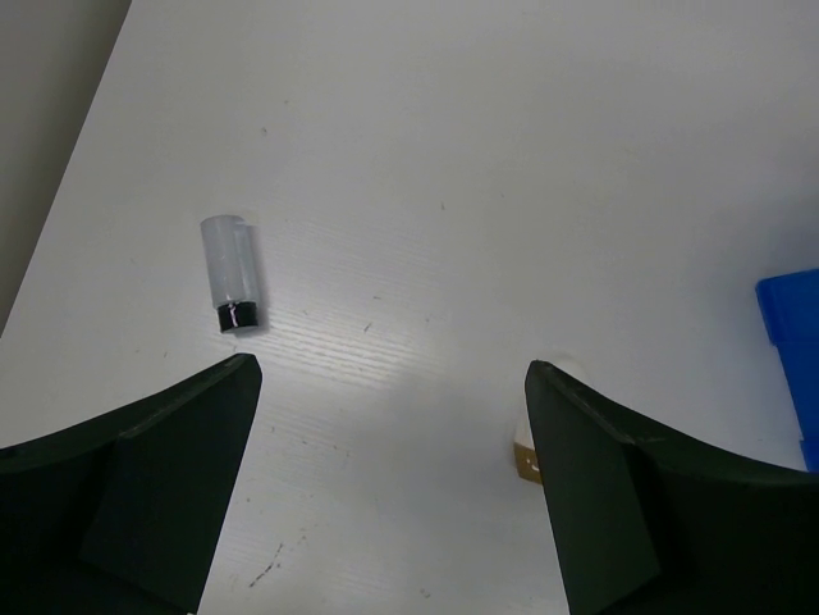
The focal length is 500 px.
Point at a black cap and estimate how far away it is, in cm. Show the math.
Location: (239, 314)
Opposite edges: (219, 319), (256, 312)
Size in the image = √((256 - 219)² + (319 - 312)²) = 38 px
Physical size ≈ 2.8 cm
Depth = focal length · physical size / size in the image = 500 · 2.8 / 38 = 36.8 cm
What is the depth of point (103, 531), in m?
0.076
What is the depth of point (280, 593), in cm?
38.4
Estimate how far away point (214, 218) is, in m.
0.393
